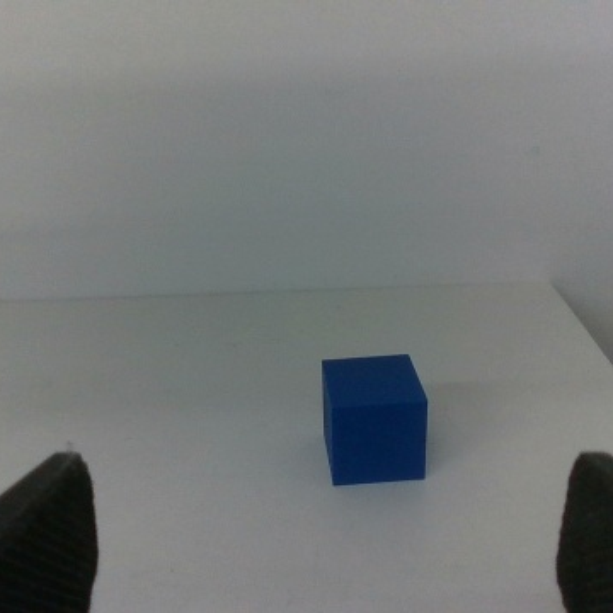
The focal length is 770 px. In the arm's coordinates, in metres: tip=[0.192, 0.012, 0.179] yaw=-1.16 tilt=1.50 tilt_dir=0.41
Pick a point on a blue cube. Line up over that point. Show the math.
Blue cube: pixel (373, 418)
Going straight down, the gripper lands: below the picture
Error right in the picture ~ 0.035 m
Error up in the picture ~ 0.240 m
Picture right, in the arm's axes = (cos(yaw), sin(yaw)) = (cos(-1.16), sin(-1.16)) = (0.399, -0.917)
Picture up, in the arm's axes = (-sin(yaw), cos(yaw)) = (0.917, 0.399)
Move = error right * picture right + error up * picture up = 0.035 * (0.399, -0.917) + 0.240 * (0.917, 0.399) = (0.234, 0.064) m
New position = tip + move = (0.192, 0.012) + (0.234, 0.064) = (0.426, 0.076) m
Length of the move = sqrt(0.234**2 + 0.064**2) = 0.243 m
Lined up already (within 0.02 m)? 0.243 >= 0.02, so no
